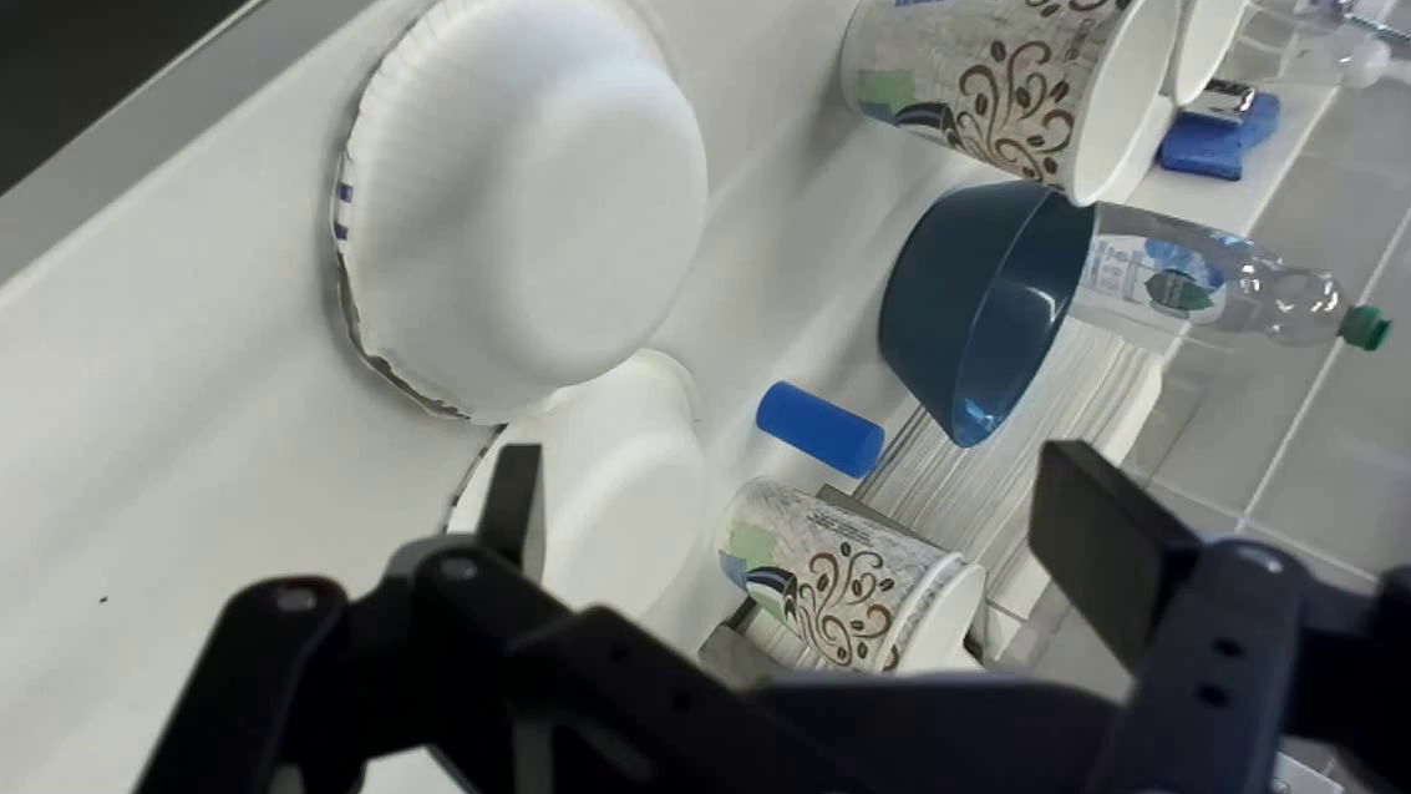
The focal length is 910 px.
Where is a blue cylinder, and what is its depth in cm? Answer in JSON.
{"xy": [818, 428], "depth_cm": 47.9}
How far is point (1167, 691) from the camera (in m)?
0.085
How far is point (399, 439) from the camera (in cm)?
30.9
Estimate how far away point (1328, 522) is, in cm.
70.4
